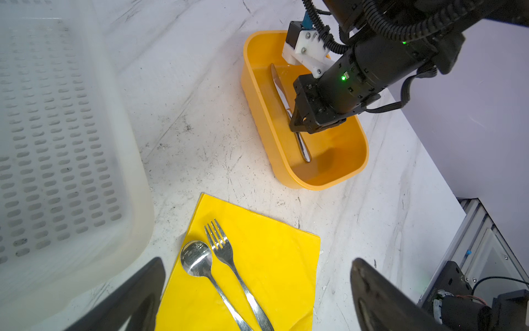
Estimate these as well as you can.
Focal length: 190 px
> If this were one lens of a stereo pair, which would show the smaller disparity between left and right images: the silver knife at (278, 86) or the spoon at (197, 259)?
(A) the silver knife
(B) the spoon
(A) the silver knife
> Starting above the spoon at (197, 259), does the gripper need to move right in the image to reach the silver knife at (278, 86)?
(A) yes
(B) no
(A) yes
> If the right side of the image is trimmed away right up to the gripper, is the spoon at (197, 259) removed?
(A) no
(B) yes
(A) no
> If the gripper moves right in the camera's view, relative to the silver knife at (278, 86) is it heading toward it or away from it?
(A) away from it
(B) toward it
(B) toward it
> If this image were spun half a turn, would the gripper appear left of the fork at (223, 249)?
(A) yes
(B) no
(A) yes
